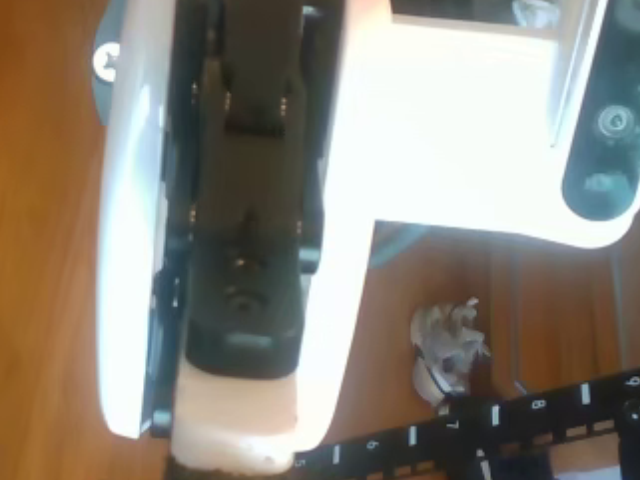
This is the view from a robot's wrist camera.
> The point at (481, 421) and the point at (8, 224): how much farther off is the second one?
Estimated 5.1 feet.
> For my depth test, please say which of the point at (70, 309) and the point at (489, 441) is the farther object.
It's the point at (70, 309).
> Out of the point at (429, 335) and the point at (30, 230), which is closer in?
The point at (30, 230), by the look of it.
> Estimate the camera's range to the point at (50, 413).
Somewhere near 6.9 feet.
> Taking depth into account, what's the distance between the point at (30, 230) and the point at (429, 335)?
Approximately 3.9 feet.
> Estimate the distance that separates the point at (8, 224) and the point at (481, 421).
5.5 feet or so.
